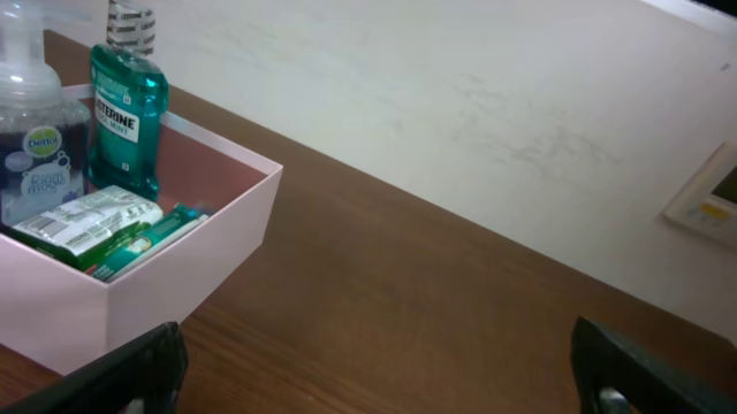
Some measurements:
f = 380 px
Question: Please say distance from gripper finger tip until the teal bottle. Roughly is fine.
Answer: around 12 in

